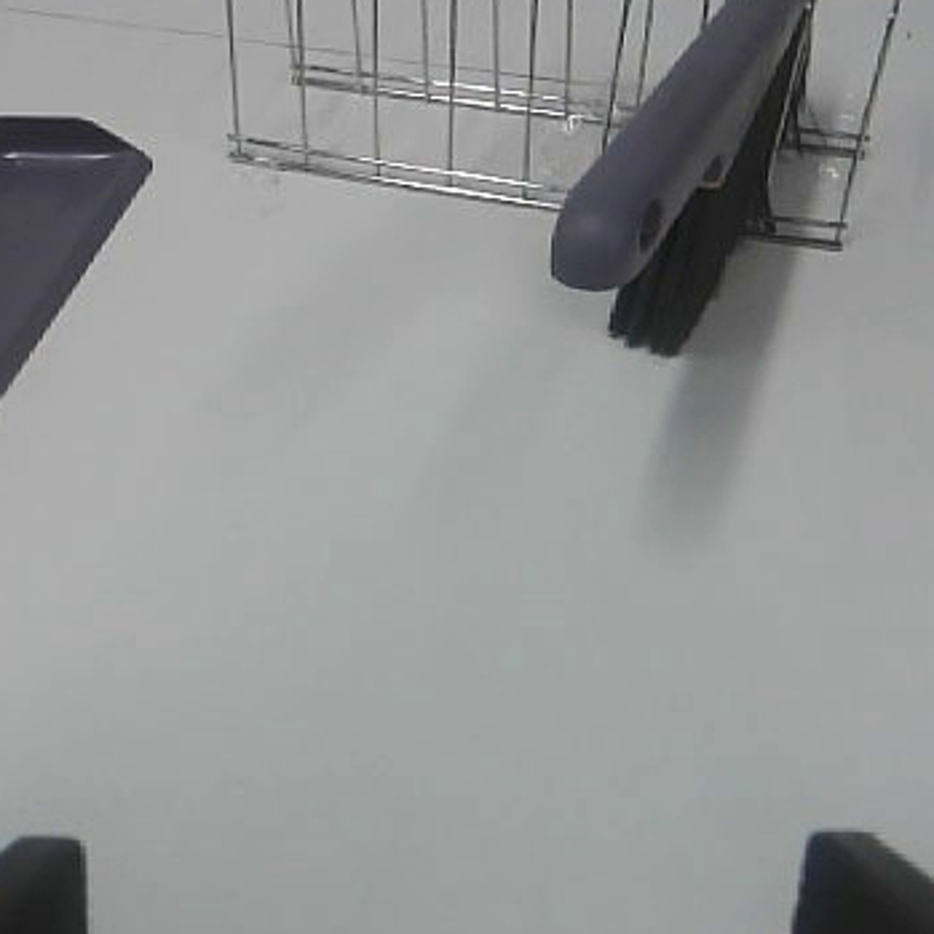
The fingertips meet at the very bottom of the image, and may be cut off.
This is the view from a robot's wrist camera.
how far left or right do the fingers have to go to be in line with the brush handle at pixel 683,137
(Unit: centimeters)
Right: 9.0 centimeters.
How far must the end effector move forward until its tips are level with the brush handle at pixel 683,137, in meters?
0.369 meters.
